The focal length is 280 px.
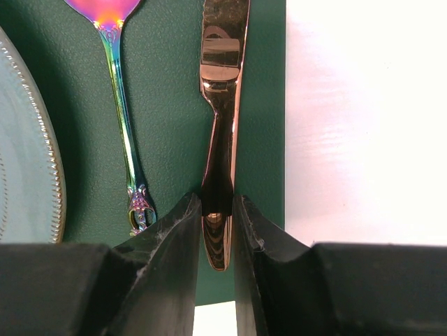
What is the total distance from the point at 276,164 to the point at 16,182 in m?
0.126

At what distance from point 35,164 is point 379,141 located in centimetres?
17.3

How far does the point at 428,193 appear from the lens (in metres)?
0.169

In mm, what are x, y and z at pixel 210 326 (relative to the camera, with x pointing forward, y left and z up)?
(191, 8, -112)

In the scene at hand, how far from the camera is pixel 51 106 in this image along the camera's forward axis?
127 mm

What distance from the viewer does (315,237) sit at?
17.2 cm

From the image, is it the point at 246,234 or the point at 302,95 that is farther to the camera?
the point at 302,95

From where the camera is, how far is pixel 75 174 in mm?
140

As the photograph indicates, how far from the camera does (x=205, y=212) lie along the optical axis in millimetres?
152

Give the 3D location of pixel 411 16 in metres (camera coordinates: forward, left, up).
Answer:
(0.131, -0.092, 0.072)

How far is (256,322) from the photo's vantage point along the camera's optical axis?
7.4 centimetres

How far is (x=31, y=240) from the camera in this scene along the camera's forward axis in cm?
13.3

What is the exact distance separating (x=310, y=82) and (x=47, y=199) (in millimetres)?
137

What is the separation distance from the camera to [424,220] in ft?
0.577

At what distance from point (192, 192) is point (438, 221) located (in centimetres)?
16.2

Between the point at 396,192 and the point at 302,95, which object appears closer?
the point at 302,95

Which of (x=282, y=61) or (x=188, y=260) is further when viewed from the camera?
(x=282, y=61)
